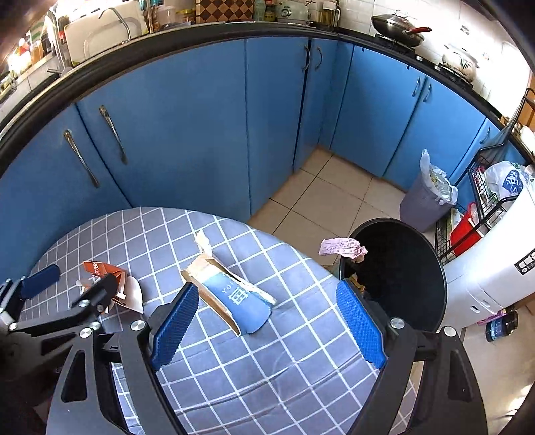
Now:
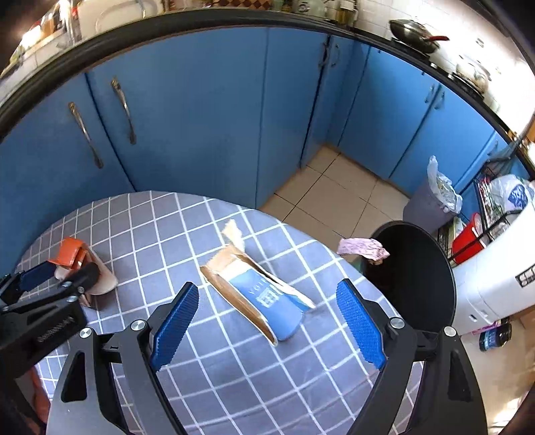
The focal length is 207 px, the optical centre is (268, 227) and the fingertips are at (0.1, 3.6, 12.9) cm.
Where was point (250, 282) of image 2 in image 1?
[223, 282]
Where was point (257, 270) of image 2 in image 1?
[225, 272]
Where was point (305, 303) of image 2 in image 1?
[266, 300]
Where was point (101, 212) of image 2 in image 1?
[99, 228]
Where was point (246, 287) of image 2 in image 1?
[219, 287]
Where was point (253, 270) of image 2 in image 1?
[222, 272]
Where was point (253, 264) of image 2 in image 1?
[221, 267]
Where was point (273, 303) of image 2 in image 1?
[242, 301]
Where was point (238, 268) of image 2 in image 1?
[211, 271]
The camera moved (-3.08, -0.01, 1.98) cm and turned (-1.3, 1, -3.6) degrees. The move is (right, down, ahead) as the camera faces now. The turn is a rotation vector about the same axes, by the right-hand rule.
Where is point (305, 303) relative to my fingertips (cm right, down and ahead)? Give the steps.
In image 1: (266, 300)
Lens distortion: small
Without the rotation = (266, 300) rotated by (1.3, -1, 3.6) degrees = (258, 294)
Disparity in x = 258 − 305 = -47 px
Pixels from centre = 258 − 268 = -10 px
Depth = (focal length × move right − pixels from centre × move ahead) ÷ disparity = (207 × (-3.08) − (-10) × 1.98) ÷ (-47) = (-637.56 − (-19.8)) ÷ (-47) = -617.76 ÷ (-47) = 13.1 cm
Right of the camera ≈ 2.5 cm
Down from the camera ≈ 5.1 cm
Offset = (right, down, depth) − fingertips = (2.5, 5.1, 13.1) − (0.1, 3.6, 12.9) = (2.4, 1.5, 0.2) cm
Between the fingers? maybe
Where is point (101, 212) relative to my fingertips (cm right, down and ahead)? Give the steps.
In image 1: (99, 228)
Lens distortion: too large to triangulate
Estimated depth ≈ 16.9 cm
Right of the camera ≈ -18.1 cm
Down from the camera ≈ -1.6 cm
Offset = (right, down, depth) − fingertips = (-18.1, -1.6, 16.9) − (0.1, 3.6, 12.9) = (-18.2, -5.2, 4.0) cm
Between the fingers? no
